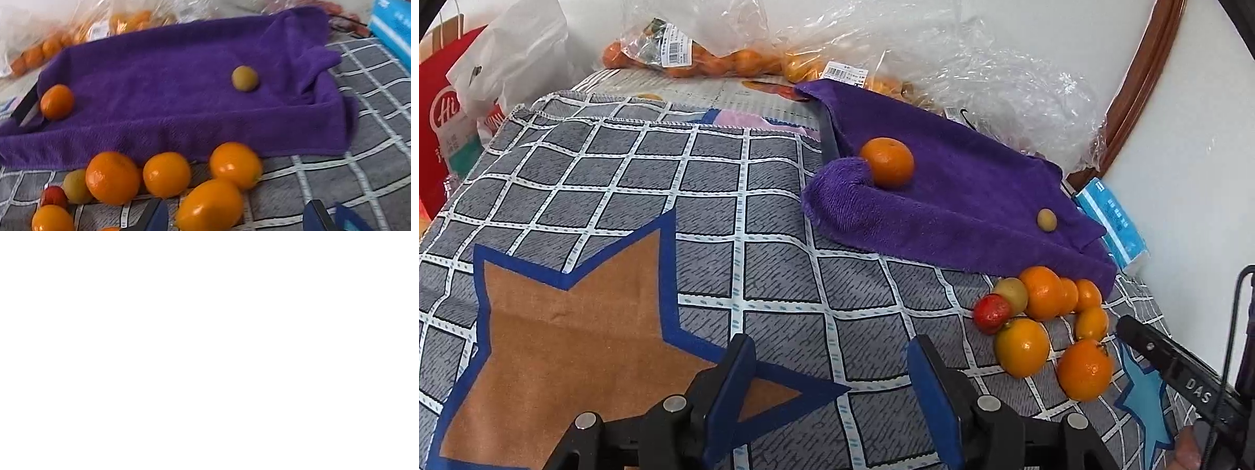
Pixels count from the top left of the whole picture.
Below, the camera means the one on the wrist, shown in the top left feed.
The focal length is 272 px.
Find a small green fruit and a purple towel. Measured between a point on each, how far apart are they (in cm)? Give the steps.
Small green fruit: at (245, 78), depth ~ 25.0 cm
Purple towel: at (164, 82), depth ~ 28.8 cm
Offset in the image plane ~ 8.8 cm
Depth offset = 28.8 - 25.0 = 3.8 cm
Straight-line distance = sqrt(offset in the image plane**2 + depth offset**2) = sqrt(8.8**2 + 3.8**2) = 9.6 cm
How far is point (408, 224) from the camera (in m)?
0.142
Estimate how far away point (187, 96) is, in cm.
26.2
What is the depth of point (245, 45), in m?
0.333
